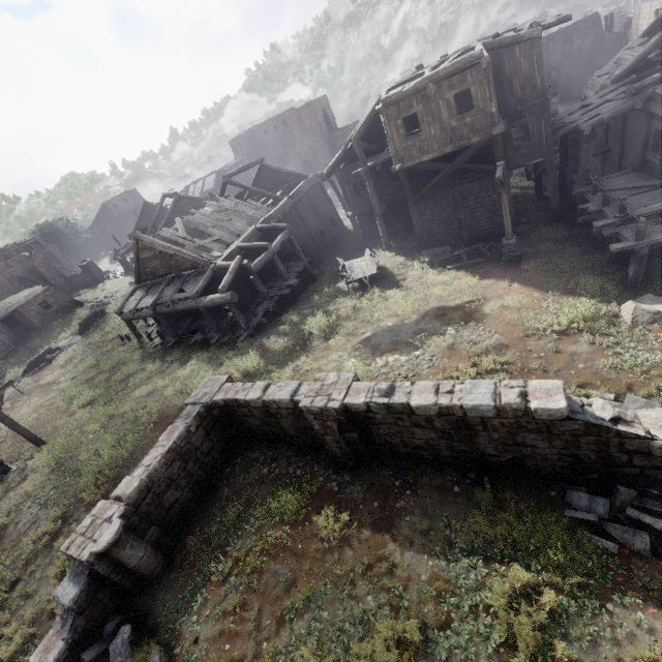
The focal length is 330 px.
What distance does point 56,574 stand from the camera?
973cm

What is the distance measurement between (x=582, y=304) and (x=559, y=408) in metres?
7.86

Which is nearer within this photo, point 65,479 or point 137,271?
point 65,479

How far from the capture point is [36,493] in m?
12.5

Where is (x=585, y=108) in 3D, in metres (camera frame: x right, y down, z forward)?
(12.84, -11.23, 16.67)

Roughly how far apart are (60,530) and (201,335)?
37.4 feet

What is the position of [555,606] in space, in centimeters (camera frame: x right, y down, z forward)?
(391, 479, 575)

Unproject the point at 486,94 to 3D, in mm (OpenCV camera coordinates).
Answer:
(6753, -10253, 14359)

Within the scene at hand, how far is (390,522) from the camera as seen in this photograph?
26.2ft

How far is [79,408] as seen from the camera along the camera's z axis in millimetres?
18812

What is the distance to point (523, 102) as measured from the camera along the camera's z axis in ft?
52.3

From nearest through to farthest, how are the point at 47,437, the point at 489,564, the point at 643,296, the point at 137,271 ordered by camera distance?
1. the point at 489,564
2. the point at 643,296
3. the point at 47,437
4. the point at 137,271

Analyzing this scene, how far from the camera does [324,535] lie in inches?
320

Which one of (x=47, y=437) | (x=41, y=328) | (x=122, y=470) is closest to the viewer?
(x=122, y=470)

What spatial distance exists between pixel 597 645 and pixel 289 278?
19.2m

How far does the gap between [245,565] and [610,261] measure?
1726 centimetres

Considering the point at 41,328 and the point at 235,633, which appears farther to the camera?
the point at 41,328

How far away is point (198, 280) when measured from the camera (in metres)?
19.8

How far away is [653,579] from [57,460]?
61.6ft

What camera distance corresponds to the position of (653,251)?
1323cm

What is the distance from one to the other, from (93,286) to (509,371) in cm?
4960

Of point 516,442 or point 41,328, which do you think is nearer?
point 516,442

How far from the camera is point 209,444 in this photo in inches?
436
